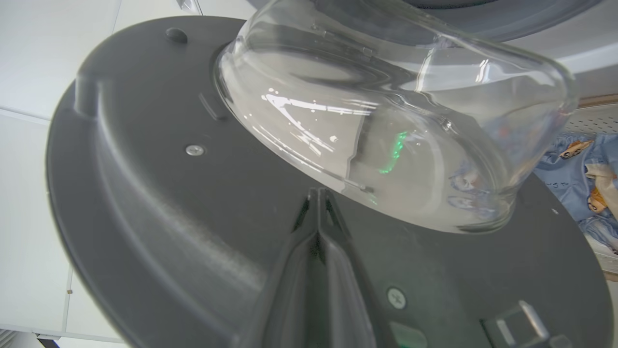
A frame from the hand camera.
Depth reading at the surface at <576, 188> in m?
0.352 m.
